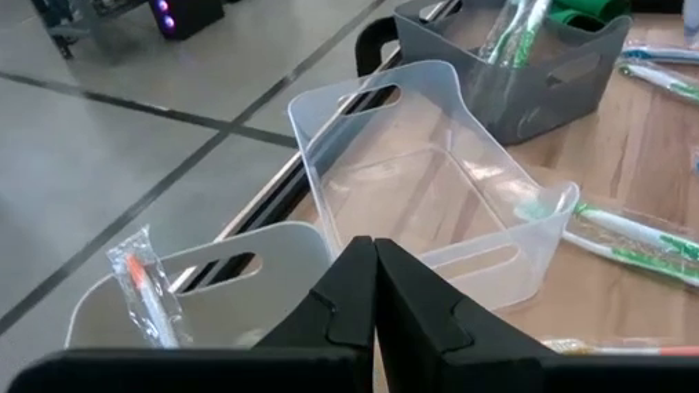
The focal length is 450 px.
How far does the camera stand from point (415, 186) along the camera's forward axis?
15.01 inches

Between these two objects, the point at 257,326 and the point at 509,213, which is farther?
the point at 509,213

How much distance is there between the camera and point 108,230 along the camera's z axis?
1.735m

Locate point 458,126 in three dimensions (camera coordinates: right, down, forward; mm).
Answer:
(91, -59, 378)

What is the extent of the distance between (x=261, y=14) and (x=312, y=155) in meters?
3.329

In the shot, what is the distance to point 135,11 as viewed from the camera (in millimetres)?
3820

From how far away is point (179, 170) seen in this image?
1.979m

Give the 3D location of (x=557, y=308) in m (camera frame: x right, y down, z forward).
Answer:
(0.129, 0.069, 0.282)

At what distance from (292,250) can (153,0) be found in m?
3.428

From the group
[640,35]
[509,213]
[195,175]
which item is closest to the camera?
[509,213]

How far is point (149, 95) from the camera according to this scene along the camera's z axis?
8.566 ft

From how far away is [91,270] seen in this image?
5.160 ft

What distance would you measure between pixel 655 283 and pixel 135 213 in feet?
6.061

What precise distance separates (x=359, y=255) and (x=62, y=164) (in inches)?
99.64

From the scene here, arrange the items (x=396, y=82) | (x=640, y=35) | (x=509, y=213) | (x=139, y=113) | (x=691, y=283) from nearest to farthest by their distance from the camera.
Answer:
1. (x=691, y=283)
2. (x=509, y=213)
3. (x=396, y=82)
4. (x=640, y=35)
5. (x=139, y=113)

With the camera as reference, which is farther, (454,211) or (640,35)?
(640,35)

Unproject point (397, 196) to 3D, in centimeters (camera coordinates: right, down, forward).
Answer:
(4.0, 0.0, 37.6)

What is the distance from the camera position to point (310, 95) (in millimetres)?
362

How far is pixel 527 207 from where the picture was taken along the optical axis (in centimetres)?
30.0

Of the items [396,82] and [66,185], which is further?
[66,185]

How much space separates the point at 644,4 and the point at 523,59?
24.9 centimetres

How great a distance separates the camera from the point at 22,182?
2099 millimetres

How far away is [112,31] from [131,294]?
408.2cm
